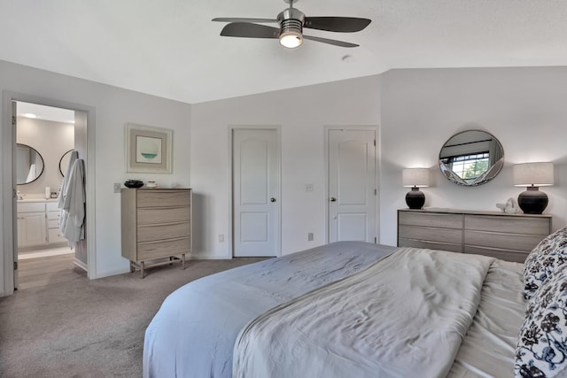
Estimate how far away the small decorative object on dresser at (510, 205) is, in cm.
298.0
